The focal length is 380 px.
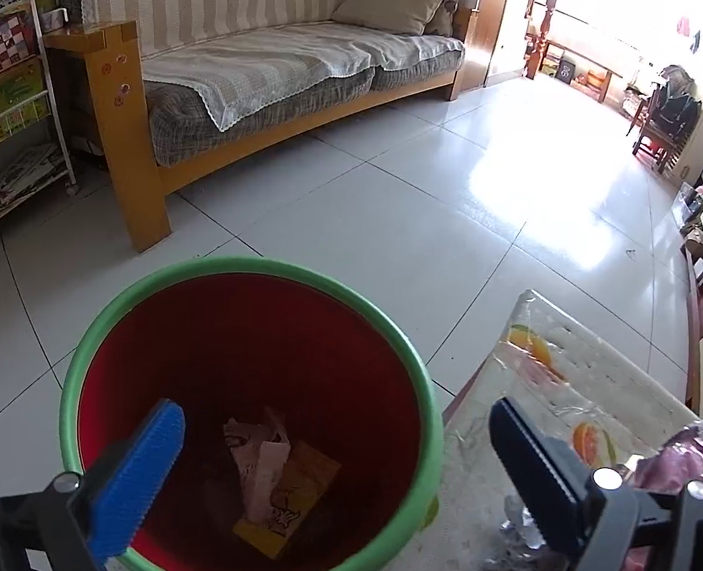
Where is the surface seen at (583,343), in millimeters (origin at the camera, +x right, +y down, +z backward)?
(224, 54, -311)

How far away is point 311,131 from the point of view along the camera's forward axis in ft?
4.706

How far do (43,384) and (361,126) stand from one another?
1.478m

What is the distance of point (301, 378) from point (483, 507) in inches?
8.34

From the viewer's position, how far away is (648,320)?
3.285ft

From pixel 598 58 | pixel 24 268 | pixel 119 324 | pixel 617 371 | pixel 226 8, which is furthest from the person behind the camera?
pixel 598 58

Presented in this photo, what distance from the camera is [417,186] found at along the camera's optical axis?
1.260 meters

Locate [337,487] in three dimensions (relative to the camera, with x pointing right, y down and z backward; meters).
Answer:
(-0.013, 0.209, -0.351)

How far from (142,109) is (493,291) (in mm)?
981

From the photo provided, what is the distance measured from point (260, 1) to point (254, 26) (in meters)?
0.121

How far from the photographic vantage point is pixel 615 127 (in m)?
2.630

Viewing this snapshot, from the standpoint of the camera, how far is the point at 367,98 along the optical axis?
132.0 centimetres

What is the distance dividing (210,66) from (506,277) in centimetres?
102.8

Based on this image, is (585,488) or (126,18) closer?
(585,488)

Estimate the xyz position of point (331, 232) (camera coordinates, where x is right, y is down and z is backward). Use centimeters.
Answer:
(-5.4, -14.9, -103.8)

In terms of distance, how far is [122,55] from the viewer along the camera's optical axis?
0.553 meters

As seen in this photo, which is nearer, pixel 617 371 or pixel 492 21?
pixel 617 371

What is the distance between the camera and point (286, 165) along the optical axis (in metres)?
1.242

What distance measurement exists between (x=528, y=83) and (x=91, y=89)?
347.0 cm

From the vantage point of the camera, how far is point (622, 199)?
1.574 meters

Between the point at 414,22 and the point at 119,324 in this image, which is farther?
the point at 414,22

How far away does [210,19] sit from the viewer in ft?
3.592

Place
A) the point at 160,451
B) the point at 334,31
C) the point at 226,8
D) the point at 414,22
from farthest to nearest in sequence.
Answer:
the point at 414,22 > the point at 334,31 > the point at 226,8 > the point at 160,451
